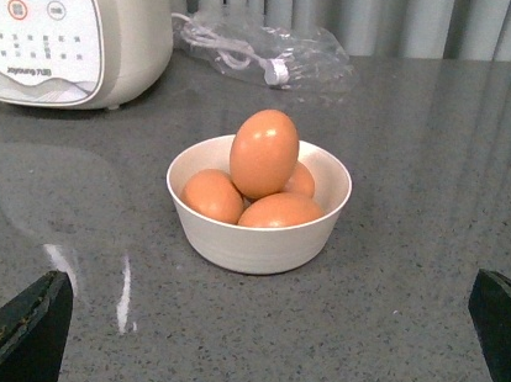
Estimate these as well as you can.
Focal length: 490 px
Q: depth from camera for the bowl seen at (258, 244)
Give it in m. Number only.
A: 0.280
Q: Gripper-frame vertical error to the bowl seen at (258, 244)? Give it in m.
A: 0.105 down
